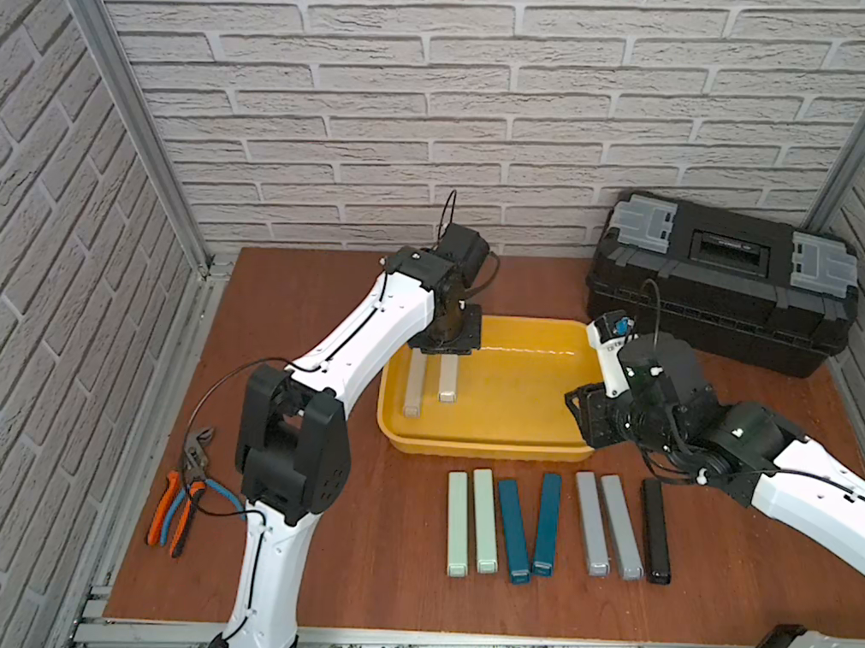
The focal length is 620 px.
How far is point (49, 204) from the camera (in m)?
0.810
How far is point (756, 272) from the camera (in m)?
0.979
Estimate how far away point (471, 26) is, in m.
0.913
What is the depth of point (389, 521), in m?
0.901
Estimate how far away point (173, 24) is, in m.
0.914
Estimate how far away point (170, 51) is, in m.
0.944
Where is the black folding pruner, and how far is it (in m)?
(653, 491), 0.901 m
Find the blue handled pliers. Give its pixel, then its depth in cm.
(193, 456), 94.6 cm
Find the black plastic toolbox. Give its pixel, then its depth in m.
(725, 284), 0.976 m
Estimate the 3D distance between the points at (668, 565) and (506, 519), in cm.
22.8
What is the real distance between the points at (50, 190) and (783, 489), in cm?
91.6
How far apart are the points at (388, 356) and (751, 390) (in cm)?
70.3
